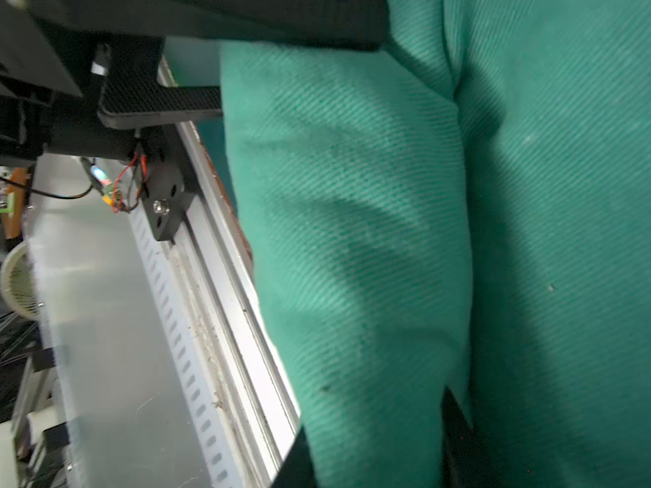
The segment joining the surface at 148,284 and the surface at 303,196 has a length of 11.1 inches.
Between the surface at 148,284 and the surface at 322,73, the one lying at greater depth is the surface at 148,284.
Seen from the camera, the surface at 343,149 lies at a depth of 3.2 inches.
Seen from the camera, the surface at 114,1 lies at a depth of 2.6 inches.
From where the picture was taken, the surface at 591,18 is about 2.8 inches away.
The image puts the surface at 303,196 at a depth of 3.3 inches.
